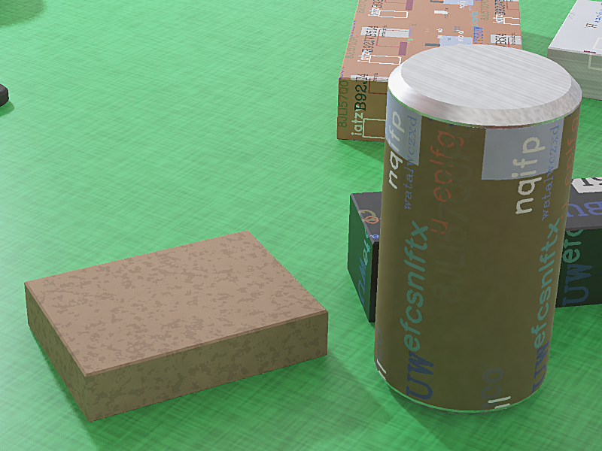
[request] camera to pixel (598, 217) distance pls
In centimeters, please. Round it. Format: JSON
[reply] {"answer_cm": 55}
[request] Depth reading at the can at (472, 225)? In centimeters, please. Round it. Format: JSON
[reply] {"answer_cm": 45}
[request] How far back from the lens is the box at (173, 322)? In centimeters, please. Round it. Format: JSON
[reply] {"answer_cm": 50}
